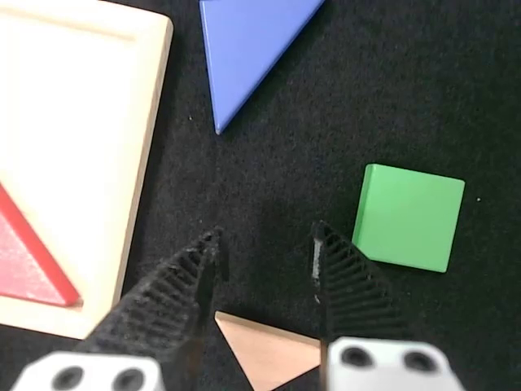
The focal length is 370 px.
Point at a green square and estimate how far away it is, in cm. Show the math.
Location: (408, 208)
Edges: (358, 209), (455, 227)
Apparent size = sqrt((455 - 358)^2 + (227 - 209)^2) = 99 px
Physical size: about 3.6 cm
Distance = focal length * physical size / apparent size = 370 * 3.6 / 99 = 13.5 cm
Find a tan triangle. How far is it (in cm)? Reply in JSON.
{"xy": [272, 354], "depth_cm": 14.2}
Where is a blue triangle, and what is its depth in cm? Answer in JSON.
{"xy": [248, 32], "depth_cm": 13.4}
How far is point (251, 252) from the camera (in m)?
0.145
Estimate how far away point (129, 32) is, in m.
0.138
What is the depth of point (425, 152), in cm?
14.5
